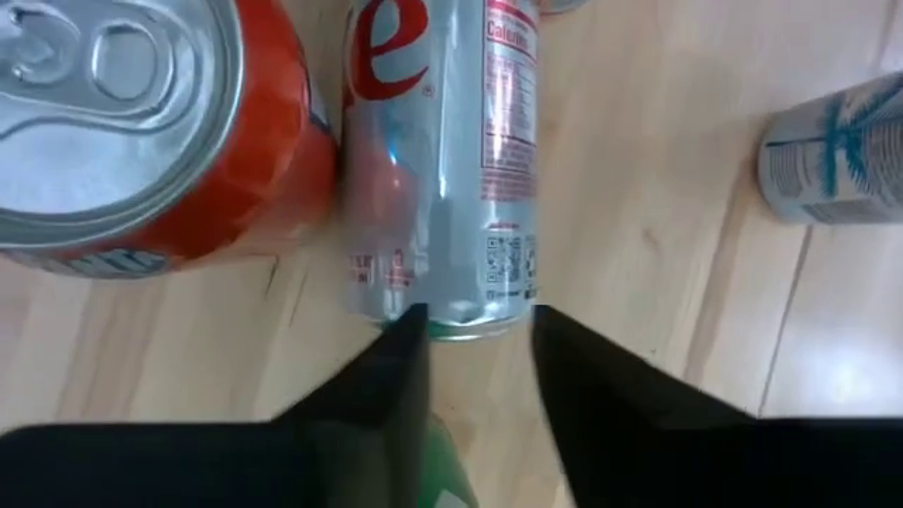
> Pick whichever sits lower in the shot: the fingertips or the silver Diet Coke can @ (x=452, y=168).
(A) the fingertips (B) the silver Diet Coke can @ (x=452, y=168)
A
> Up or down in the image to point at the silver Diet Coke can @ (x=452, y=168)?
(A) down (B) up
B
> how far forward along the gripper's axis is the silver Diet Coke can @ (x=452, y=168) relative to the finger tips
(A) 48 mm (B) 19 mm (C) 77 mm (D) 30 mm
D
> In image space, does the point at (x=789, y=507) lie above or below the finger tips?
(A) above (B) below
B
